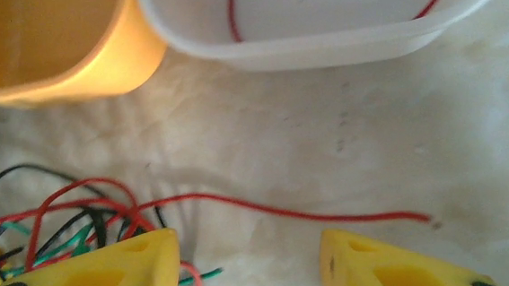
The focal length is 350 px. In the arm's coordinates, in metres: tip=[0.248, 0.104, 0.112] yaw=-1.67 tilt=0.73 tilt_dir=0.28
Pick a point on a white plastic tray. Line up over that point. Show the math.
White plastic tray: at (323, 2)
Spot straight below the gripper: (309, 217)
Offset right in the picture ≈ 0.014 m
Offset up in the picture ≈ 0.121 m
Picture right, in the arm's axes = (cos(yaw), sin(yaw)) = (cos(-1.67), sin(-1.67)) = (-0.099, -0.995)
Picture up, in the arm's axes = (-sin(yaw), cos(yaw)) = (0.995, -0.099)
Move = offset right × picture right + offset up × picture up = 0.014 × (-0.099, -0.995) + 0.121 × (0.995, -0.099) = (0.119, -0.026) m
Goal = tip + move = (0.248, 0.104) + (0.119, -0.026) = (0.367, 0.078) m
Distance to move = √(0.119² + (-0.026)²) = 0.122 m
Lined up before moving (within 0.02 m)? 0.122 ≥ 0.02, so no
